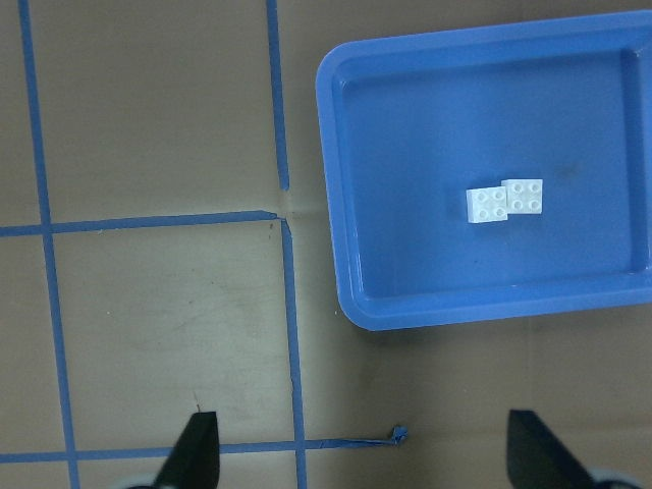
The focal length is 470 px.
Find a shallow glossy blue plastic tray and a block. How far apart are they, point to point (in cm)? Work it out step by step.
Shallow glossy blue plastic tray: pixel (433, 116), depth ≈ 45.7 cm
Block: pixel (485, 203), depth ≈ 44.5 cm
Difference across the image ≈ 9.7 cm
Depth difference = 45.7 - 44.5 = 1.2 cm
Distance = sqrt(difference across the image^2 + depth difference^2) = sqrt(9.7^2 + 1.2^2) = 9.8 cm
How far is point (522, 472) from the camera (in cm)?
13.4
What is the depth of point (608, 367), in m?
0.477
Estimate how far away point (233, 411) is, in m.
0.489
